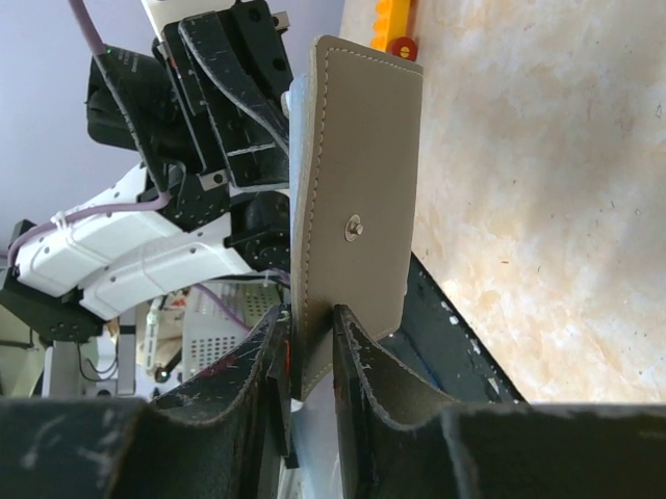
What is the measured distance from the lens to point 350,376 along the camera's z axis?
0.089 meters

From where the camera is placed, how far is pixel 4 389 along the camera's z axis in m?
3.532

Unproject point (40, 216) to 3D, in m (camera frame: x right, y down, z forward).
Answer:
(-0.479, -0.054, 0.720)

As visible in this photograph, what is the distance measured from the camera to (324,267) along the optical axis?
0.127 meters

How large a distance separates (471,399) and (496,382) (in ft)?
0.109

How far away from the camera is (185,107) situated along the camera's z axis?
0.270m

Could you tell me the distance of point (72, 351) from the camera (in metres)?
0.719

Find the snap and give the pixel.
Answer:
(355, 224)

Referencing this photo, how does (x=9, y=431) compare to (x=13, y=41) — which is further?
(x=13, y=41)

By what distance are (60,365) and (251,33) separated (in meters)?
0.610

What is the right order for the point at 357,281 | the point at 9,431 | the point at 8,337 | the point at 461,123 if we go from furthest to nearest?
the point at 8,337 > the point at 461,123 > the point at 357,281 > the point at 9,431

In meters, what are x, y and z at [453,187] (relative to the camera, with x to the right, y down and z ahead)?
(0.097, -0.050, 0.367)

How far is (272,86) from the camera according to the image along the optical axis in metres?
0.247

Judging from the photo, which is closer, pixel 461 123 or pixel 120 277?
pixel 461 123

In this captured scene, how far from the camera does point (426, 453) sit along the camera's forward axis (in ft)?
0.113

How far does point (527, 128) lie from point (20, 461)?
31.0 cm

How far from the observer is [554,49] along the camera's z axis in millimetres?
268

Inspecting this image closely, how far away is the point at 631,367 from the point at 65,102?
0.735 m
